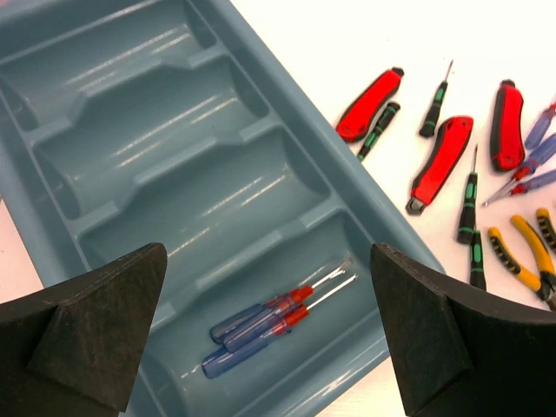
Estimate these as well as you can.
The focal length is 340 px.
> Give me the range from the camera to the tray @ (175,155). (Unit: millimetres)
335 mm
> From where the camera is, is the surface at (333,25) the more distant one compared to the surface at (211,66)?
Yes
> Is the surface at (365,161) out past 800 mm from the camera?
No
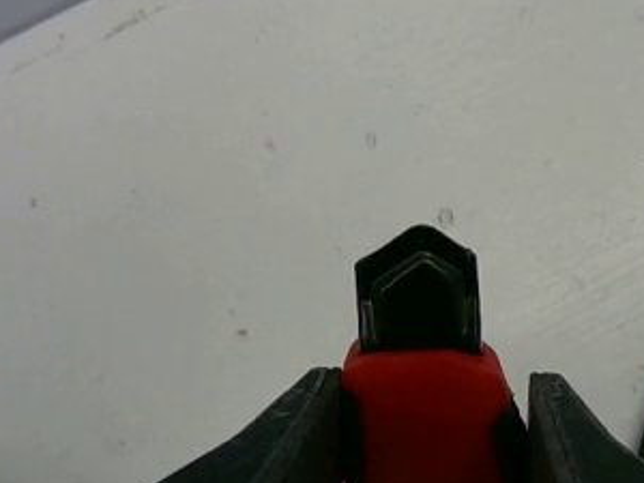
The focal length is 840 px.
> Give me the range from the camera to the surface at (466,286). (Unit: millimetres)
130 mm
> From where the camera is, is the surface at (557,273) the more distant one compared to the surface at (54,132)?
No
> Is the surface at (275,39) out past 900 mm from the camera?
No
